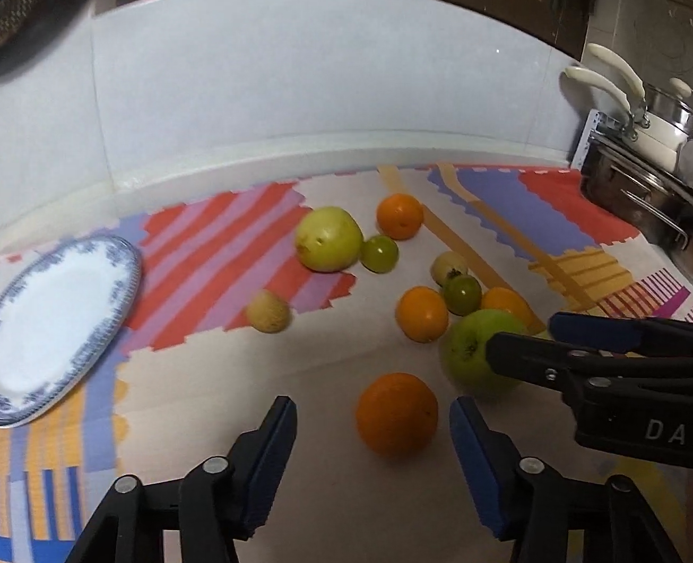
The z-distance from the camera to the spot at (610, 137) is 398 mm.
The Euclidean distance from the spot at (607, 297) to the spot at (128, 341) measures 424 mm.
The distance between the lens and the spot at (607, 297) is 253 mm.
Of the spot at (128, 341) and the spot at (351, 171), the more distant from the viewpoint is the spot at (351, 171).
